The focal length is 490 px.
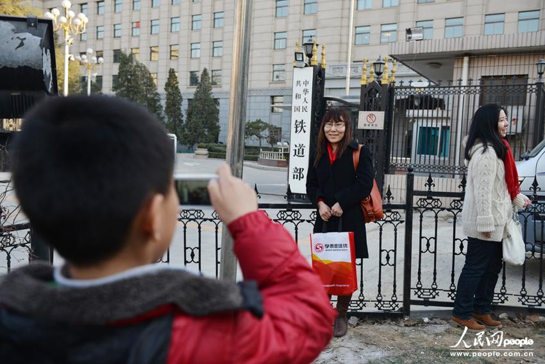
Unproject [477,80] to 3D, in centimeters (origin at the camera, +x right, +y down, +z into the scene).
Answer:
(533, -263, 1274)

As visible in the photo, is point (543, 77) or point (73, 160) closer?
point (73, 160)

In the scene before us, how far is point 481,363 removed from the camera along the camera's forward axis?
3674 millimetres

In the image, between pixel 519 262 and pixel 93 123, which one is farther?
pixel 519 262

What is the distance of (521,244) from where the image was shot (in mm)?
4246

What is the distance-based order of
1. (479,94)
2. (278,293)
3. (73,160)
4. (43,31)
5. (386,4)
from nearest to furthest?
1. (73,160)
2. (278,293)
3. (43,31)
4. (479,94)
5. (386,4)

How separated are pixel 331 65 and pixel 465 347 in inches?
1374

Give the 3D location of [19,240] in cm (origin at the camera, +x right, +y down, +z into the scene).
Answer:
(-197, 45, 382)

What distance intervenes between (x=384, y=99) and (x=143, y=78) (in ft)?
126

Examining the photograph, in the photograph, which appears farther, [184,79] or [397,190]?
[184,79]

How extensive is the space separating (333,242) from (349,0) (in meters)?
36.6

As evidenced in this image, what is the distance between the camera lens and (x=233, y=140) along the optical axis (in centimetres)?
215

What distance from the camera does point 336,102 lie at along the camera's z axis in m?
13.0

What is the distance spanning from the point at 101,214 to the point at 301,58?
1059cm

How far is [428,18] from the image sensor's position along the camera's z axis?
3425cm

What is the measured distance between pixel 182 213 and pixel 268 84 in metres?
37.9

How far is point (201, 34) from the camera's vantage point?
45875 mm

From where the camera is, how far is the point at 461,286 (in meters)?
4.32

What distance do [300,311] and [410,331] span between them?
144 inches

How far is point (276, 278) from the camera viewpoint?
3.54 feet

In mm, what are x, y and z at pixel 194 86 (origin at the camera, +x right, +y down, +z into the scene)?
(-7569, -9283, 47625)

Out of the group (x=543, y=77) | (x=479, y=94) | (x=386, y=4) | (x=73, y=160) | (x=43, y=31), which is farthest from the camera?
(x=386, y=4)

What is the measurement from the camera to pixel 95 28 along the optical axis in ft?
171
